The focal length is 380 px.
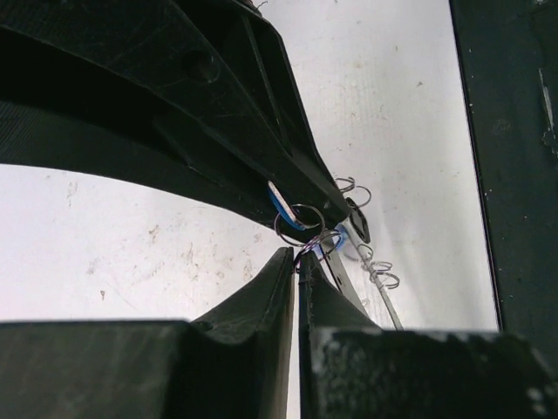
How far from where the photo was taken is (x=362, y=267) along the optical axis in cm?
34.2

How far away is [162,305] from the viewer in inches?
16.61

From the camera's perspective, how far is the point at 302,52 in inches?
16.92

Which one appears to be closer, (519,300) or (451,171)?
(519,300)

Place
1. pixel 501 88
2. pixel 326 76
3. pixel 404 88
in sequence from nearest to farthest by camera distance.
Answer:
1. pixel 501 88
2. pixel 404 88
3. pixel 326 76

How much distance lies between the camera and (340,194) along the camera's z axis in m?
0.143

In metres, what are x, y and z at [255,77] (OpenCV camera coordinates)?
(-0.008, -0.044, 0.126)

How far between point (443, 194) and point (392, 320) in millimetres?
121

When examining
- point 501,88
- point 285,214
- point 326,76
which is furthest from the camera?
point 326,76

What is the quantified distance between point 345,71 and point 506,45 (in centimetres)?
15.6

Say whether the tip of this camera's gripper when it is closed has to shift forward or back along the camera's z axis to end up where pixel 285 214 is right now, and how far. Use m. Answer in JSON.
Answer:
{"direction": "back", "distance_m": 0.019}

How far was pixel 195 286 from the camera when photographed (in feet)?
1.346

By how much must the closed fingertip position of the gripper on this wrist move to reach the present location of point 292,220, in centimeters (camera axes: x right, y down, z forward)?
(-0.3, -1.5, -1.8)

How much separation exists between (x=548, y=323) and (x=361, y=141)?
22.4 centimetres

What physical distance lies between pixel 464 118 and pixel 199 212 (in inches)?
11.48

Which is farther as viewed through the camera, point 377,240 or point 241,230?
point 241,230

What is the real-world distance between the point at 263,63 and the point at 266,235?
26.6cm

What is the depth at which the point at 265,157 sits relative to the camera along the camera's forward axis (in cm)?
11.6

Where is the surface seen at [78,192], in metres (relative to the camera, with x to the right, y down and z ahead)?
(-0.265, -0.022, 0.522)

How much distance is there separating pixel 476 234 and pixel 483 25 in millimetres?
206

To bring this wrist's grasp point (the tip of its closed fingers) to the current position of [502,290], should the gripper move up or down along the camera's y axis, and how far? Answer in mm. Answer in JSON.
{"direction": "down", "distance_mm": 47}

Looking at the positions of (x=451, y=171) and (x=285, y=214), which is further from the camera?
(x=451, y=171)

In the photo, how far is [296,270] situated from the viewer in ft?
0.441

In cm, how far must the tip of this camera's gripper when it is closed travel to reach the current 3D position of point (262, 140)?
5.6

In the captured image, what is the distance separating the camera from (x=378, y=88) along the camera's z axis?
0.380 m

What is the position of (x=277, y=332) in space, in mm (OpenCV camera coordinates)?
(0, 29, 89)

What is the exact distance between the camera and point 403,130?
1.177ft
